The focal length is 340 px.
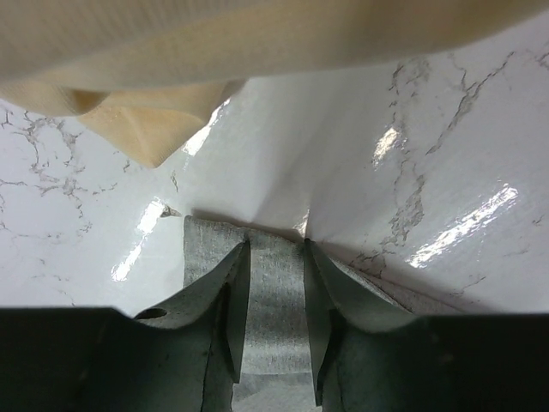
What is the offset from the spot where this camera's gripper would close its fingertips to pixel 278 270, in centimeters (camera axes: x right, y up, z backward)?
(0.1, -1.2, -1.3)

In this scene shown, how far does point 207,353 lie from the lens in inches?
2.56

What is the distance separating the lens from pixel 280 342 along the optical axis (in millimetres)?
184

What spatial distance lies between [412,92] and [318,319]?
0.08 m

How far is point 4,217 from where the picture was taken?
6.70 inches

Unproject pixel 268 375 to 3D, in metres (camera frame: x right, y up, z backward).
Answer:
(-0.007, -0.105, -0.209)

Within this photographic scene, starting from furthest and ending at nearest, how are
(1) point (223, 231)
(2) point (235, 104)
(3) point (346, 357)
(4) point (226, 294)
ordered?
(1) point (223, 231) → (2) point (235, 104) → (4) point (226, 294) → (3) point (346, 357)

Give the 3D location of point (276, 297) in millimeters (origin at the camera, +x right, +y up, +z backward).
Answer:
(-1, -46, -173)

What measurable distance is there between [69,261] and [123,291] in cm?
3.2

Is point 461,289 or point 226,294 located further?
point 461,289

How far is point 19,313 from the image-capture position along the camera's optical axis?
0.111ft

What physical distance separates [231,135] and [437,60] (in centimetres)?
7.4

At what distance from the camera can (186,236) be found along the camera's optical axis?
0.15 metres

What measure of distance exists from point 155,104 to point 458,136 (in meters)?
0.10

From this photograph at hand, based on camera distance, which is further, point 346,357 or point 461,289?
point 461,289

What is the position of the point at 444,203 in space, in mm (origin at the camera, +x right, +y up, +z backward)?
(65, 1, -131)

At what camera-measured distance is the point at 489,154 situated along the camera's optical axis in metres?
0.12

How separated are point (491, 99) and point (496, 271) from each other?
0.08 metres

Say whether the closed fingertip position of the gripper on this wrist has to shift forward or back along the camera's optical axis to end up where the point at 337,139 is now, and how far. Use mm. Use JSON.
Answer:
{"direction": "back", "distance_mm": 27}

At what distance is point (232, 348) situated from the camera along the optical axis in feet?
0.32

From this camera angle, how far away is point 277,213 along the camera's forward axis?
0.14 metres

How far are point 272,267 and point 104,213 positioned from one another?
0.08 metres

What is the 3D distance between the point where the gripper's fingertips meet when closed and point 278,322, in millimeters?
53

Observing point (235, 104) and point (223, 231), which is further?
point (223, 231)

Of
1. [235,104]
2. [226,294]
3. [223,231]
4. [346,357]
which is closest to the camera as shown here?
[346,357]

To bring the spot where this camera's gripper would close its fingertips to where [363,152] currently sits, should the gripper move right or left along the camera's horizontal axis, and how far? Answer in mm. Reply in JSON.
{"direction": "right", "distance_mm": 33}

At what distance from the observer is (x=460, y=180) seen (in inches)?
4.90
